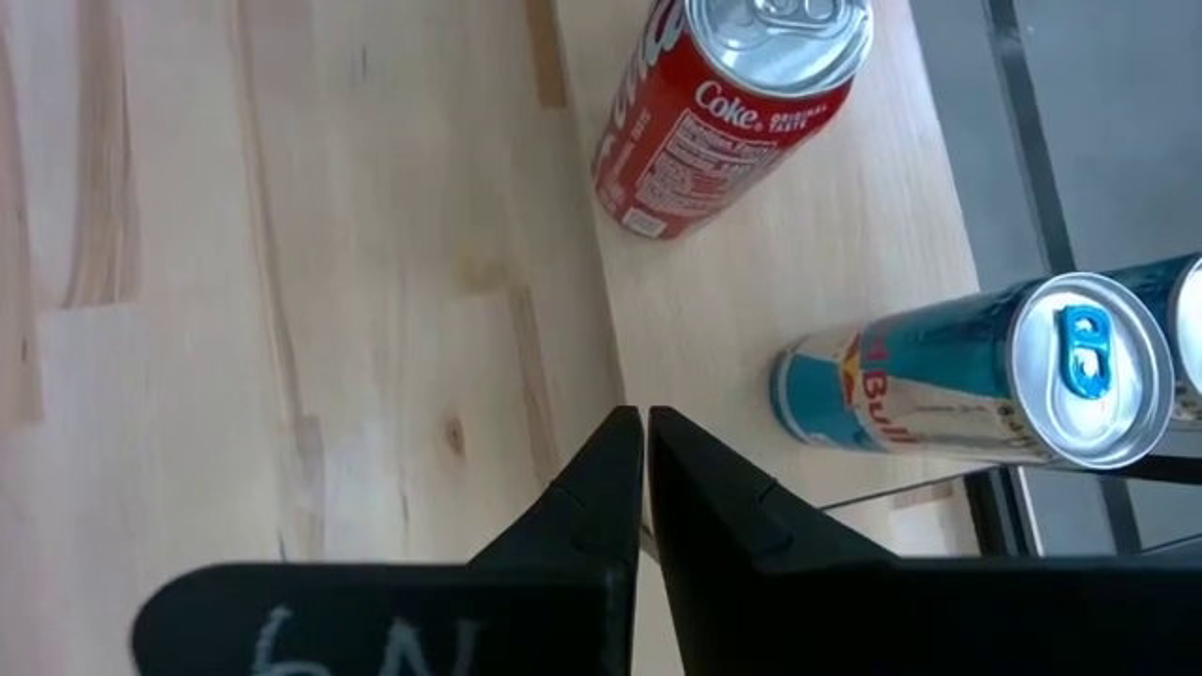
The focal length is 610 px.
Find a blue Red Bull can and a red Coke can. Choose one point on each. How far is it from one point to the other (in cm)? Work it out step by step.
Blue Red Bull can: at (949, 399), depth ~ 17.4 cm
Red Coke can: at (729, 109), depth ~ 17.0 cm
Gap in the image plane ~ 10.4 cm
Depth gap = 17.4 - 17.0 = 0.4 cm
Total distance = sqrt(gap in the image plane**2 + depth gap**2) = sqrt(10.4**2 + 0.4**2) = 10.4 cm
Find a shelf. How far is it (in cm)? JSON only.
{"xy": [789, 282], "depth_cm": 29.4}
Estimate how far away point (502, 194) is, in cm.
31.7
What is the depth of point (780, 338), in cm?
28.9
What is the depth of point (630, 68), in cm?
19.8
